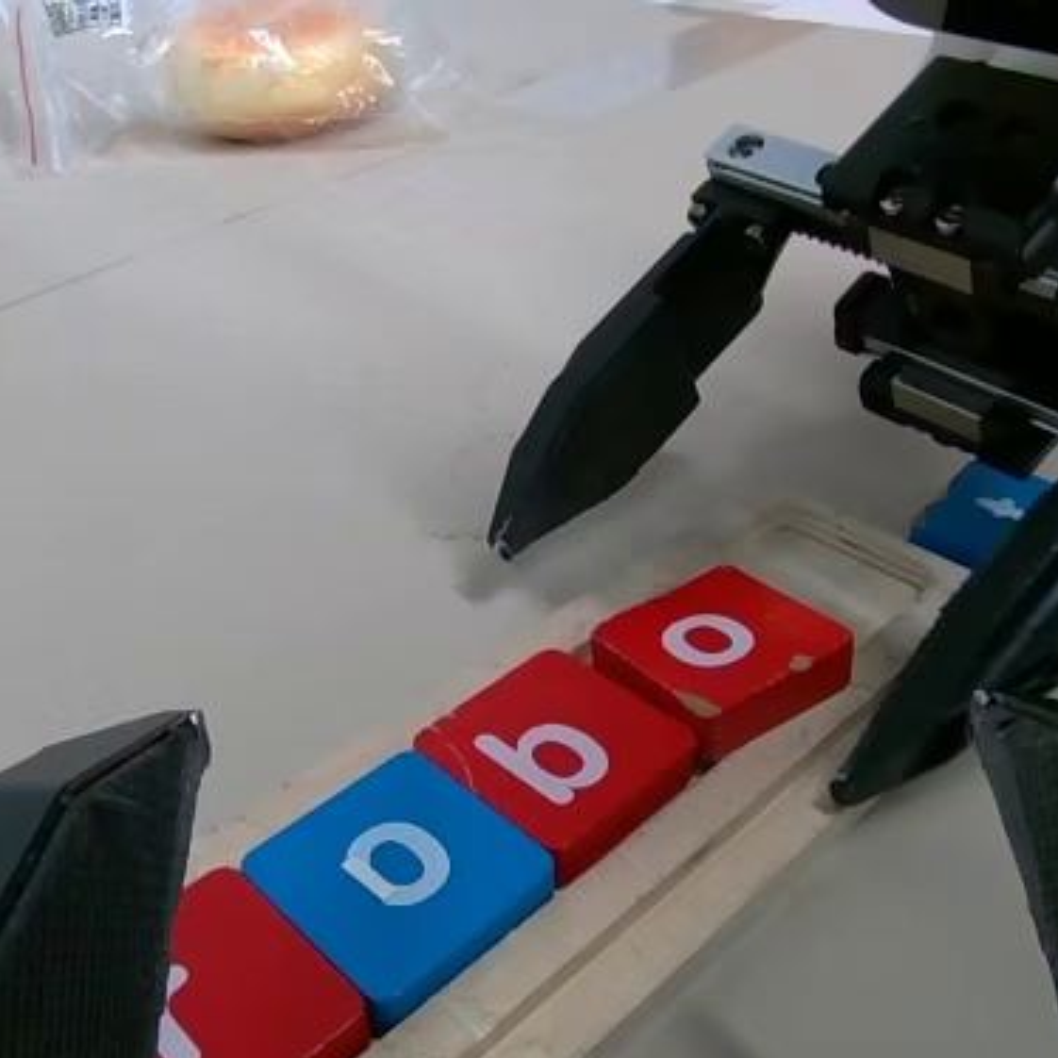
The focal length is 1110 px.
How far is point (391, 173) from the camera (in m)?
0.408
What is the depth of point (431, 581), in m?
0.214
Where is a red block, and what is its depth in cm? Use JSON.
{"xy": [555, 748], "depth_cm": 16.3}
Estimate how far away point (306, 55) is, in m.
0.403
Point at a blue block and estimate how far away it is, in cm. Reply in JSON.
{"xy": [403, 878], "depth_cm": 14.8}
